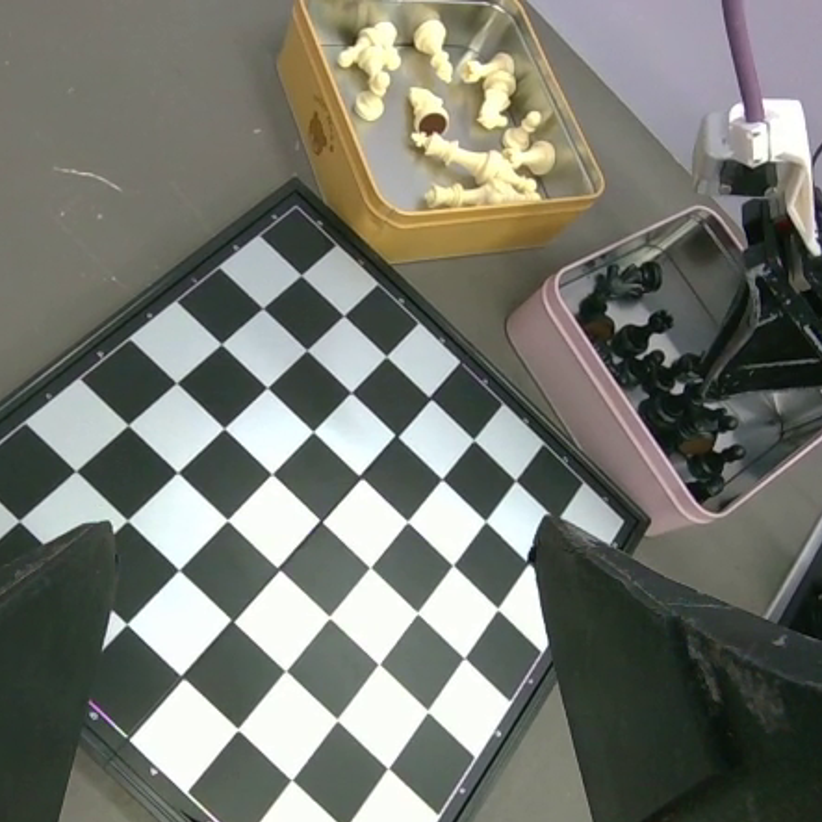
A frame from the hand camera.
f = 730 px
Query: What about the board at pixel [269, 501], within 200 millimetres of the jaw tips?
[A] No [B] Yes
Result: [A]
